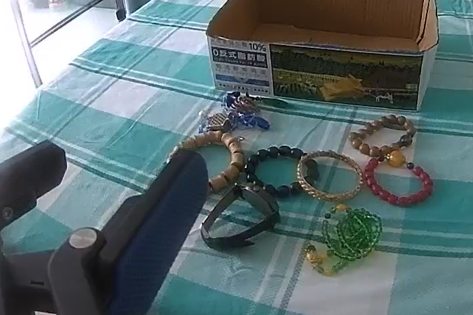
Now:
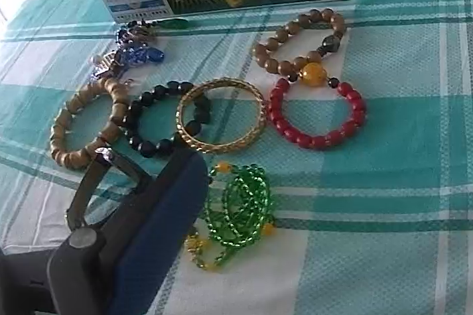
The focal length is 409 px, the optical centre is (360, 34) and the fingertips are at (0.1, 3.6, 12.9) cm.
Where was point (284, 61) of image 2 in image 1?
[374, 147]
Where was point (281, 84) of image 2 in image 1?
[372, 162]
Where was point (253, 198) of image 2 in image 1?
[363, 230]
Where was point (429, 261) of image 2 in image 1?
out of view
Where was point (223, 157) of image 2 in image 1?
[334, 202]
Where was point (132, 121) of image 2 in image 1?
[251, 168]
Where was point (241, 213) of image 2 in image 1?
[352, 239]
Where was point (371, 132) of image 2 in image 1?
[435, 199]
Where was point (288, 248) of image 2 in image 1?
[384, 263]
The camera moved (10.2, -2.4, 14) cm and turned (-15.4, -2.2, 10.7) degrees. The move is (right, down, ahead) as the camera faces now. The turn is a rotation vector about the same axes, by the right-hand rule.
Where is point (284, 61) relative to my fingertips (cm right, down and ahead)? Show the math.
Match in image 1: (374, 147)
Lens distortion: small
Corrected for the turn = (374, 147) rotated by (15.4, 2.2, -10.7) degrees = (399, 29)
Shift in x = 399 − 284 = 115 px
Pixels from centre = 399 − 360 = 39 px
Depth = (focal length × move right − pixels from centre × move ahead) / shift = (409 × 10.2 − 39 × 14) / 115 = (4171.8 − 546) / 115 = 3625.8 / 115 = 31.5 cm
Right of the camera = (x − centre x) × depth / focal length = (284 − 360) × 31.5 / 409 = -5.9 cm
Down from the camera = (y − centre y) × depth / focal length = (61 − 34) × 31.5 / 409 = 2.1 cm
Offset = (right, down, depth) − fingertips = (-5.9, 2.1, 31.5) − (0.1, 3.6, 12.9) = (-6.0, -1.5, 18.6) cm
Would closing now pinch that exact spot? no
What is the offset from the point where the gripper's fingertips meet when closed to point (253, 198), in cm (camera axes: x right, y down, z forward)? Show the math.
Match in image 1: (363, 230)
Lens distortion: too large to triangulate
Estimated depth ≈ 22.3 cm
Right of the camera ≈ -6.4 cm
Down from the camera ≈ 9.7 cm
Offset = (right, down, depth) − fingertips = (-6.4, 9.7, 22.3) − (0.1, 3.6, 12.9) = (-6.5, 6.1, 9.4) cm
Would closing now pinch that exact spot? no
